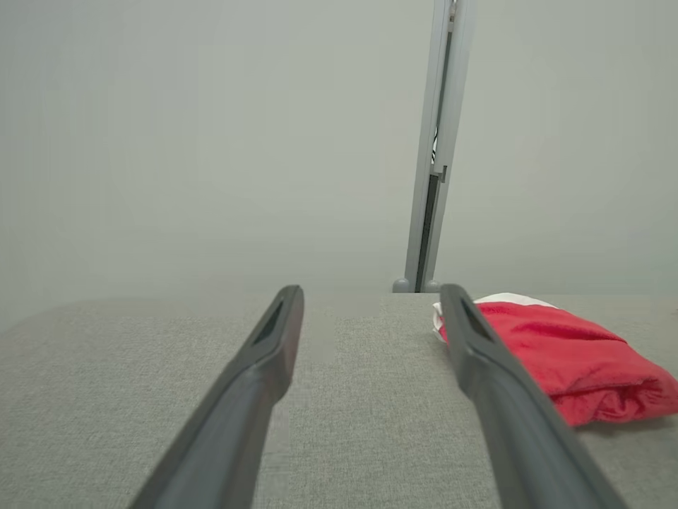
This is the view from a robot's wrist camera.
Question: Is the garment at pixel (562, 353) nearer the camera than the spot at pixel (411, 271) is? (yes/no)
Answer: Yes.

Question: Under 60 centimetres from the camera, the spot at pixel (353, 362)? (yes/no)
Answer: Yes.

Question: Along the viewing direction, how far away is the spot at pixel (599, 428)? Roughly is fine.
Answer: Looks like 24 centimetres.

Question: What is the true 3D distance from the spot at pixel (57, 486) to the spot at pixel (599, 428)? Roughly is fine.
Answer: Estimated: 38 centimetres.

